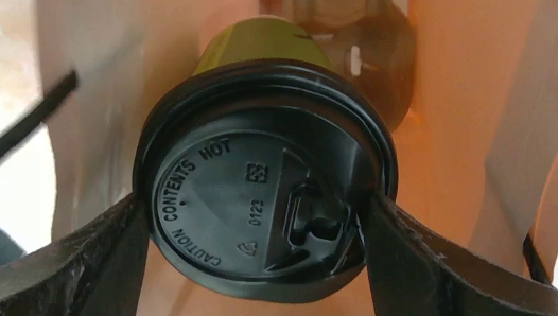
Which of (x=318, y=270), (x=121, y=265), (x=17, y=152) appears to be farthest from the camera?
(x=17, y=152)

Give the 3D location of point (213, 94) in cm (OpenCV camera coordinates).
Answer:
(-1.9, -1.9, 13.4)

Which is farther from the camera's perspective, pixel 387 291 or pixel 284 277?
pixel 284 277

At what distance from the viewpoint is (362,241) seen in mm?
145

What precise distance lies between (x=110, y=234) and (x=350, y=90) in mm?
77

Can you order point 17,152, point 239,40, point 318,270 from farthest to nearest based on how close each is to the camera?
1. point 17,152
2. point 239,40
3. point 318,270

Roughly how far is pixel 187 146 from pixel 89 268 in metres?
0.050

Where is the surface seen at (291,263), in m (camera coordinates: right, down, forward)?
(0.004, 0.034, 0.151)

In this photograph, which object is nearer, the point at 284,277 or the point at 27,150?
the point at 284,277

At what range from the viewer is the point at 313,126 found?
0.131 metres

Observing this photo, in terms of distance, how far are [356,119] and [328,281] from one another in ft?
0.180

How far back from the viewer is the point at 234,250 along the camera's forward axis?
0.150 m

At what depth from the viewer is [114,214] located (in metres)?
0.117

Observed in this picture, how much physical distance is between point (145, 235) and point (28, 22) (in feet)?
0.632

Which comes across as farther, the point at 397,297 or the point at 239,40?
the point at 239,40

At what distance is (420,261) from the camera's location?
3.67 inches

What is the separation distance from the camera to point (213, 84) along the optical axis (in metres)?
0.132

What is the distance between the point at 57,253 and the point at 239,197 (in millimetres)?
59

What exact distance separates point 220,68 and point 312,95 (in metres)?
0.029

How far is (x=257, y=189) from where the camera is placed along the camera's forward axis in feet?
0.459

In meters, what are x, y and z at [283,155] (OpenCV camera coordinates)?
(0.001, -0.001, 0.135)

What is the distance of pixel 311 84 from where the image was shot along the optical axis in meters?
0.133

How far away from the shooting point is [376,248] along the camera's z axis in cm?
12.9
